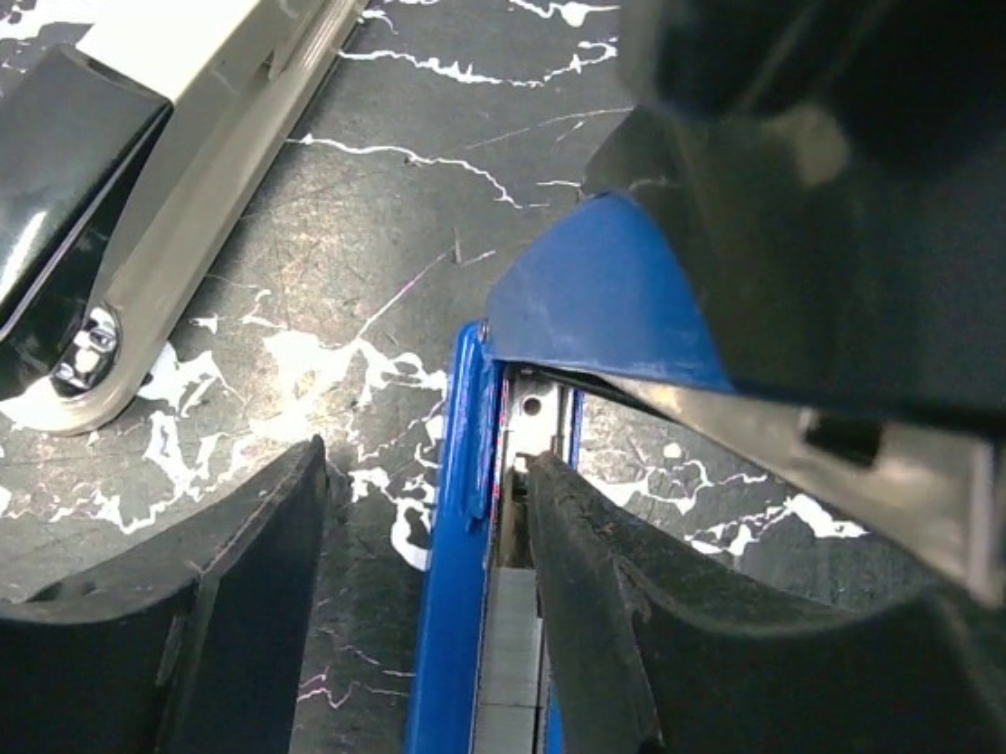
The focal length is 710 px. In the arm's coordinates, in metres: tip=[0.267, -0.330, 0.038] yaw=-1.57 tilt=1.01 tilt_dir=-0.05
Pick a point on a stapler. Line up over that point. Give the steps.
Stapler: pixel (33, 282)
Going straight down, the gripper lands at: (415, 468)
Gap right in the picture ≈ -0.068 m
Gap up in the picture ≈ 0.030 m
Picture right, in the arm's axes = (cos(yaw), sin(yaw)) = (cos(-1.57), sin(-1.57)) = (0.001, -1.000)
Picture up, in the arm's axes = (-sin(yaw), cos(yaw)) = (1.000, 0.001)
Move = gap right * picture right + gap up * picture up = -0.068 * (0.001, -1.000) + 0.030 * (1.000, 0.001) = (0.030, 0.068) m
Target = tip + move = (0.267, -0.330) + (0.030, 0.068) = (0.297, -0.262) m
Length of the move = sqrt(0.030^2 + 0.068^2) = 0.074 m
Lined up already (within 0.02 m)? 0.074 >= 0.02, so no
